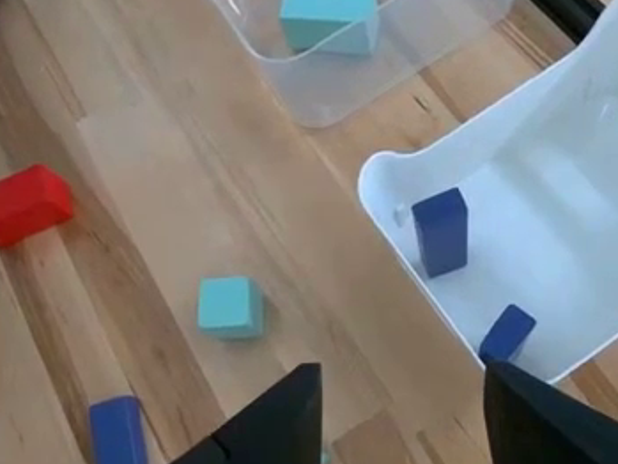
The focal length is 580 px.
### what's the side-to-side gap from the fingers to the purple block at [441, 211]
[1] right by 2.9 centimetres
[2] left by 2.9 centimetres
[1]

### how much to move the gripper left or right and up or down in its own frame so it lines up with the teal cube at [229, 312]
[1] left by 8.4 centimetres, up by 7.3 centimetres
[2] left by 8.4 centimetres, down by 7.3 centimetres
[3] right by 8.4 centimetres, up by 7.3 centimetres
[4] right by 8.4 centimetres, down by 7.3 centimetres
[2]

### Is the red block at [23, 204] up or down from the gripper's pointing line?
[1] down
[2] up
[1]

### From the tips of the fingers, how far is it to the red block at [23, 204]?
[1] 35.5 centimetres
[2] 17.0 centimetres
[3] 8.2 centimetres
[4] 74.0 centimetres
[1]

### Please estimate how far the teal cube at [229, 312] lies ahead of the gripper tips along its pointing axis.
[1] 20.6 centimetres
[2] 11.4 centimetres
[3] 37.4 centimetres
[1]

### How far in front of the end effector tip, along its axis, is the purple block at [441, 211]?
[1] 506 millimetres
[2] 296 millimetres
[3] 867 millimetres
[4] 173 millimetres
[4]

